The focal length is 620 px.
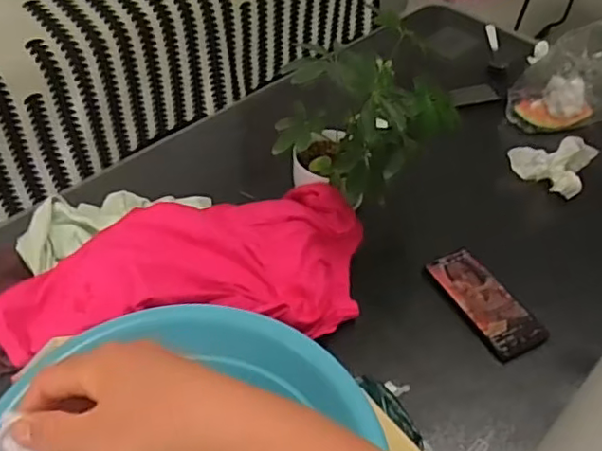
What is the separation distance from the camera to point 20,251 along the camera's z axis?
759 mm

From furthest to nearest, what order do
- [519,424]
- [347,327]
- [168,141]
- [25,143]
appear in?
[25,143]
[168,141]
[347,327]
[519,424]

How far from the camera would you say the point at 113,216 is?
798 mm

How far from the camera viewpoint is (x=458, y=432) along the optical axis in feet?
2.216

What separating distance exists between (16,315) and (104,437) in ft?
1.601

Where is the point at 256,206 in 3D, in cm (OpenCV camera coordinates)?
(-5.8, -2.5, 80.6)

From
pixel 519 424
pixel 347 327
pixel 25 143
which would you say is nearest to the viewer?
pixel 519 424

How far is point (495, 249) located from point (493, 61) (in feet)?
1.373

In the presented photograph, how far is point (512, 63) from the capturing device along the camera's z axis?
45.67 inches

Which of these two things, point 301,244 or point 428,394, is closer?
point 428,394

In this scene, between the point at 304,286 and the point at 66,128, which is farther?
the point at 66,128

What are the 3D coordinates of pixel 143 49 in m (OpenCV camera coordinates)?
(-0.358, -0.400, 1.410)

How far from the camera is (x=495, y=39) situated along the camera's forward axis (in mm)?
1208

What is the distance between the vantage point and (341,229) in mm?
803

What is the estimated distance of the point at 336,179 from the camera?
0.807 meters

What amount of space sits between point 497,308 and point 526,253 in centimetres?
19.6

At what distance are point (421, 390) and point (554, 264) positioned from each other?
35.7 cm

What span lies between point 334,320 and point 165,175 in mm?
445

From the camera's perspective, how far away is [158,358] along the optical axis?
11.28 inches

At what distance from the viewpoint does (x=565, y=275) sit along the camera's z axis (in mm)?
914

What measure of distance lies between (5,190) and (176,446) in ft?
3.989

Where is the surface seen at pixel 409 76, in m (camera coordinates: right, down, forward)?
(0.208, -0.287, 1.197)
